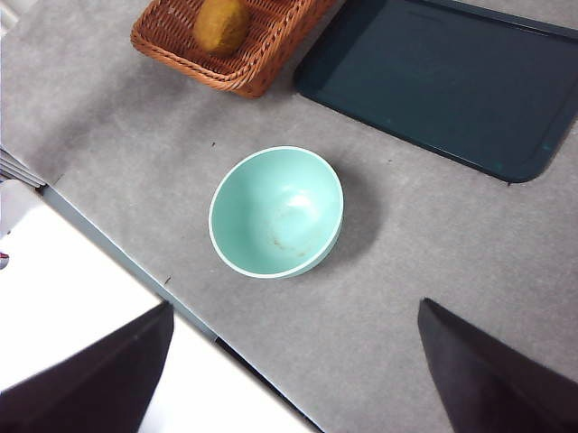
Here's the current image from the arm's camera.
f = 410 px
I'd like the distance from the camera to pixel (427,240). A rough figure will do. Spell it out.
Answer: Thirty-five centimetres.
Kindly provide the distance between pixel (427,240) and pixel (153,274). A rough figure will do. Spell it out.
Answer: Twenty-seven centimetres.
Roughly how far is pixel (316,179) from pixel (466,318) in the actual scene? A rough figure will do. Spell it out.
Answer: Seventeen centimetres.
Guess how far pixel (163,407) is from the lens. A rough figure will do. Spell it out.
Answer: Thirty-six centimetres.
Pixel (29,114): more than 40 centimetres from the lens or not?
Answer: Yep.
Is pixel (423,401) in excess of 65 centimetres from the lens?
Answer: Nope.
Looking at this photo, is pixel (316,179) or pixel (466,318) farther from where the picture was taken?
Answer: Pixel (316,179).
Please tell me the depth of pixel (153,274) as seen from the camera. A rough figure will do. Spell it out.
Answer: Forty-two centimetres.
